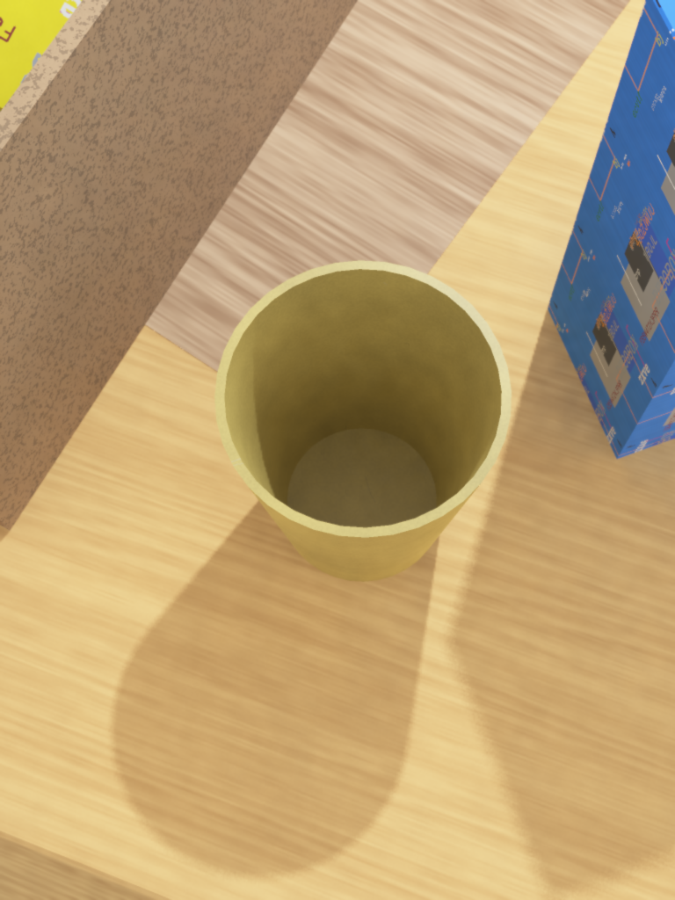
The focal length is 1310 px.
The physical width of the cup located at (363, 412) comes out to 9.1 cm.
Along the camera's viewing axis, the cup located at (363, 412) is 50.4 cm out.
